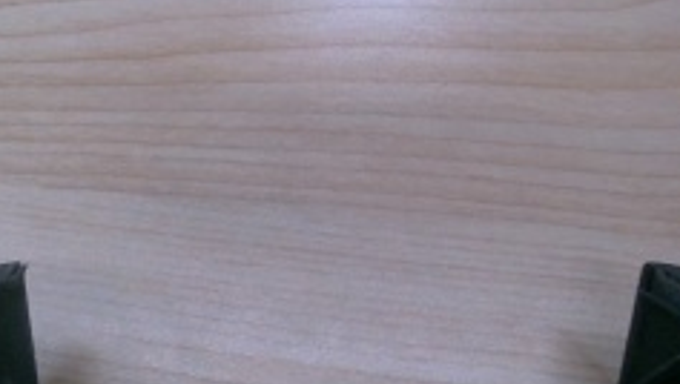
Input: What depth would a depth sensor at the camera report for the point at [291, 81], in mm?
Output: 129
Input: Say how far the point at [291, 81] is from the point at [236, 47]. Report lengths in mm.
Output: 15
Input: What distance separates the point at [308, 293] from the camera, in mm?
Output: 104
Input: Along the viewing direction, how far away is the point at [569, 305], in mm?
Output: 107
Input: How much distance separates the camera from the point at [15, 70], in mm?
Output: 125
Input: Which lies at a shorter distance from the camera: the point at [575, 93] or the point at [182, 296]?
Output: point at [182, 296]
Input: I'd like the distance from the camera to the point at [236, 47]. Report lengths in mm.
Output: 133
